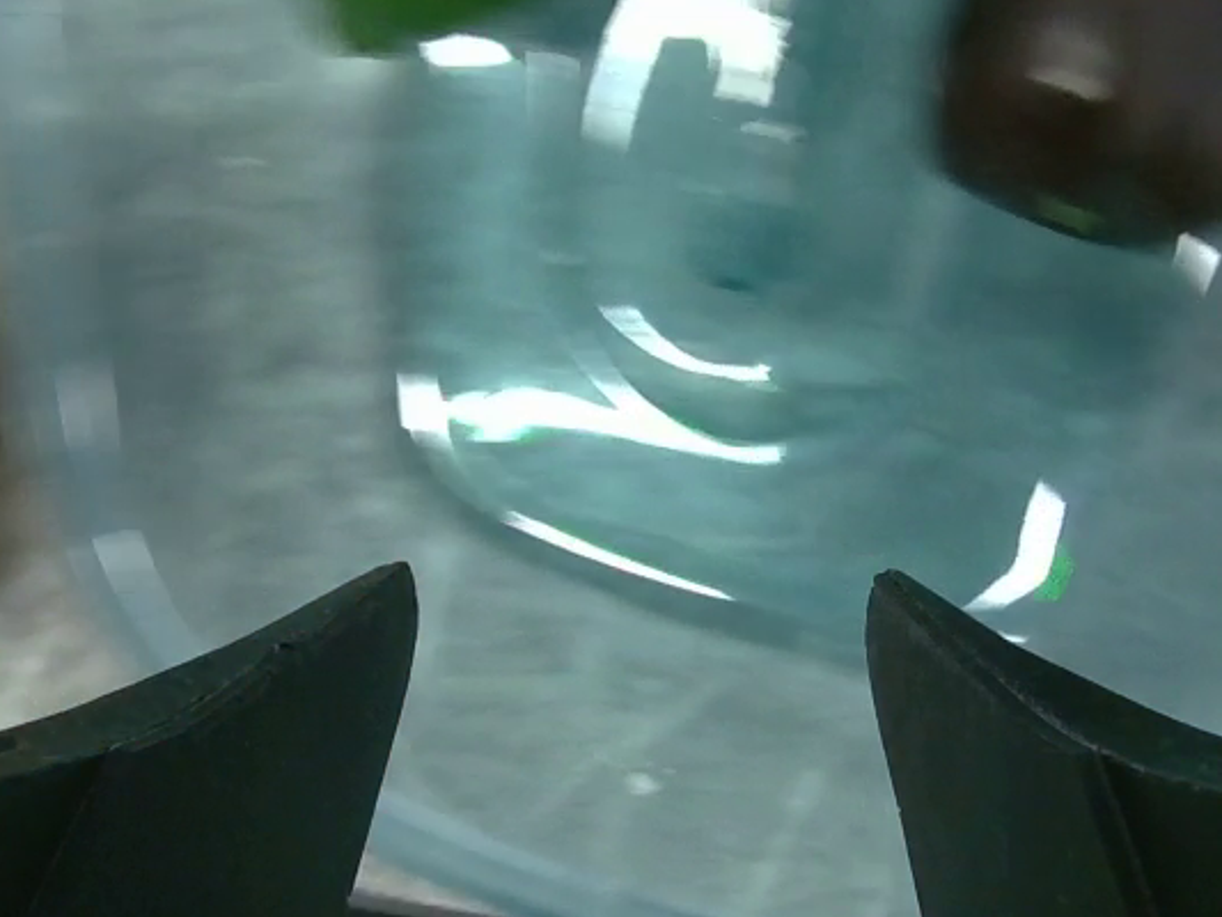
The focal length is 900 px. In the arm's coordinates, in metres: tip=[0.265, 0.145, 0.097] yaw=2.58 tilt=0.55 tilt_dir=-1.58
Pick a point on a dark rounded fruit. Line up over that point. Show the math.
Dark rounded fruit: pixel (1140, 81)
Spot straight below the gripper: (755, 422)
Error right in the picture ≈ 0.066 m
Error up in the picture ≈ 0.077 m
Picture right, in the arm's axes = (cos(yaw), sin(yaw)) = (cos(2.58), sin(2.58)) = (-0.846, 0.533)
Picture up, in the arm's axes = (-sin(yaw), cos(yaw)) = (-0.533, -0.846)
Move = error right · picture right + error up · picture up = 0.066 · (-0.846, 0.533) + 0.077 · (-0.533, -0.846) = (-0.097, -0.030) m
New position = tip + move = (0.265, 0.145) + (-0.097, -0.030) = (0.168, 0.115) m
Length of the move = √((-0.097)² + (-0.030)²) = 0.102 m
Already lined up (within 0.02 m)? 0.102 ≥ 0.02, so no
